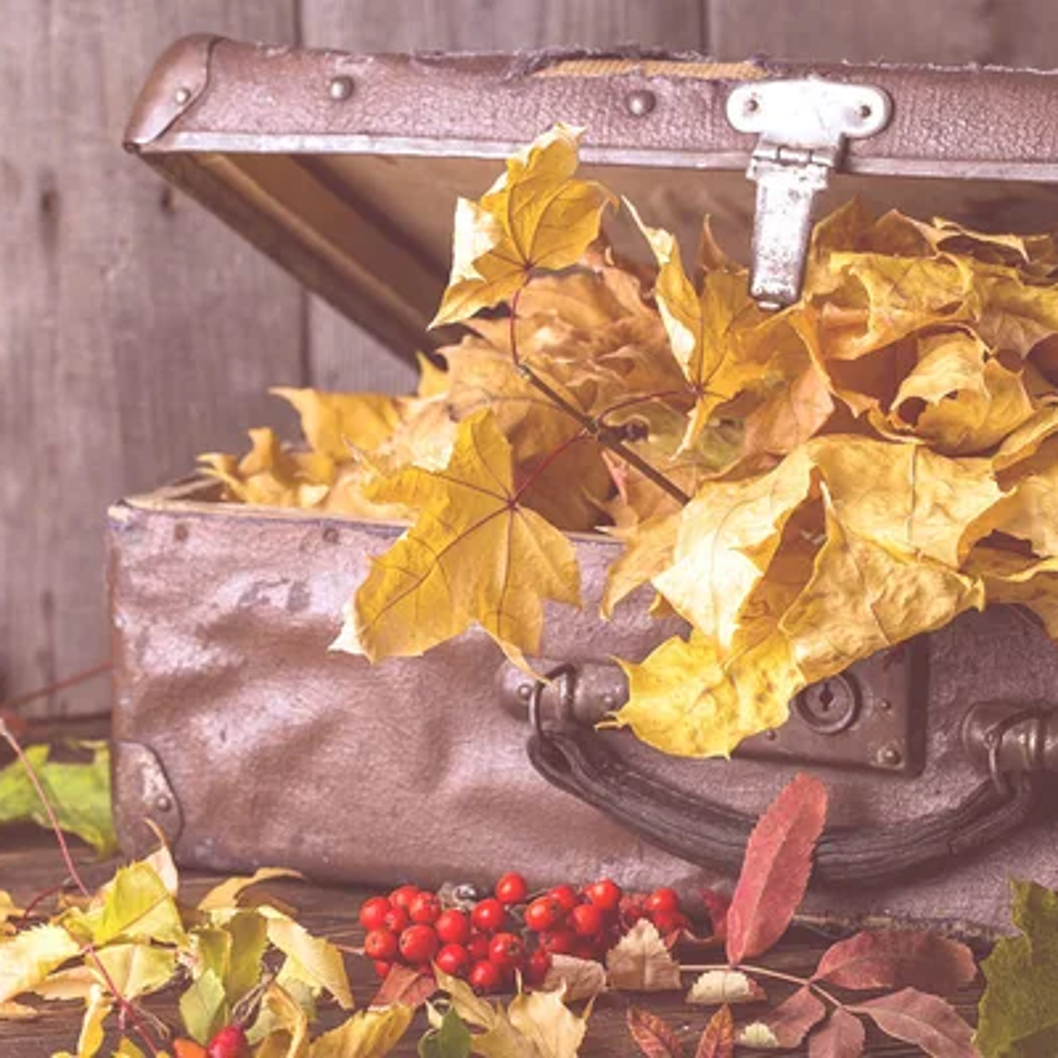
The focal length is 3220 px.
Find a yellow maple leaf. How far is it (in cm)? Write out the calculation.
Position in the image: (464, 556)
Edge pixels: (376, 659), (519, 482)
Span in the image = √((519 − 376)² + (659 − 482)²) = 228 px
Real span ≈ 5.8 cm
Distance = focal length × real span ÷ span in the image = 3220 × 5.8 ÷ 228 = 81.9 cm
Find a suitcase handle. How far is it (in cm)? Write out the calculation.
Position in the image: (731, 829)
Edge pixels: (530, 760), (1017, 829)
Span in the image = √((1017 − 530)² + (829 − 760)²) = 492 px
Real span ≈ 13.5 cm
Distance = focal length × real span ÷ span in the image = 3220 × 13.5 ÷ 492 = 88.4 cm
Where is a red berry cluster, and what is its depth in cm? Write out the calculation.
Position in the image: (501, 929)
Edge pixels: (363, 940), (681, 916)
Span in the image = √((681 − 363)² + (940 − 916)²) = 319 px
Real span ≈ 8.6 cm
Distance = focal length × real span ÷ span in the image = 3220 × 8.6 ÷ 319 = 86.8 cm
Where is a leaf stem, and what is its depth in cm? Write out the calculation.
Position in the image: (583, 416)
Edge pixels: (509, 316), (681, 503)
Span in the image = √((681 − 509)² + (503 − 316)²) = 254 px
Real span ≈ 6.6 cm
Distance = focal length × real span ÷ span in the image = 3220 × 6.6 ÷ 254 = 83.7 cm
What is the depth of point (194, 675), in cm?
95.7
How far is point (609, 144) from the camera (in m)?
0.87
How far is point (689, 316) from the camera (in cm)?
81.0
